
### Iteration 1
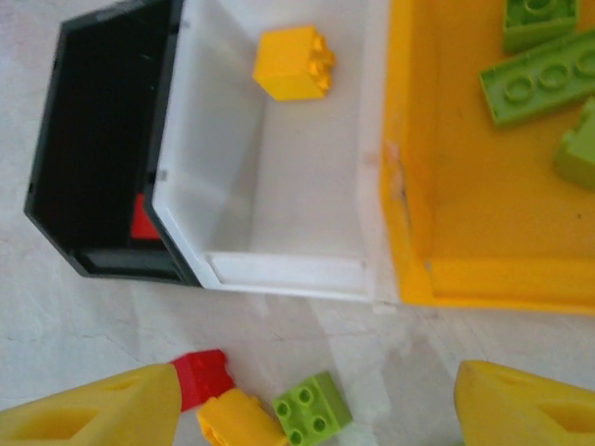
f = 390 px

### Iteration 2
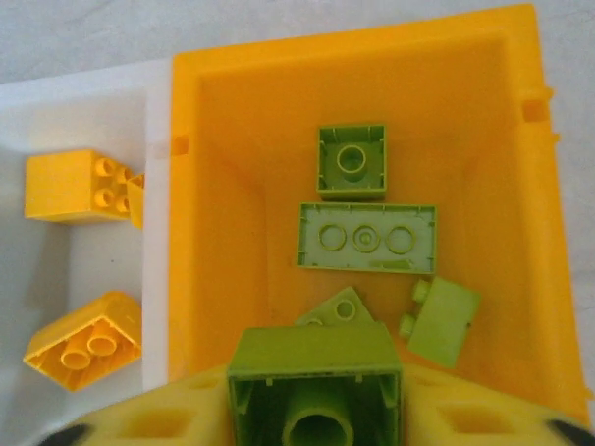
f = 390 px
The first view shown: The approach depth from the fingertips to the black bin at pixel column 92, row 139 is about 22 centimetres.
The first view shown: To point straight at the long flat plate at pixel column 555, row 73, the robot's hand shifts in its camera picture up.
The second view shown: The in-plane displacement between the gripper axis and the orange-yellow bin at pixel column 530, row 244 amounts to 6 centimetres to the right and 2 centimetres up.
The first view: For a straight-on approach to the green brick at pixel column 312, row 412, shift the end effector 0 centimetres to the left and 10 centimetres down.
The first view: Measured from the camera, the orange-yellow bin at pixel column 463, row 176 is 21 centimetres away.
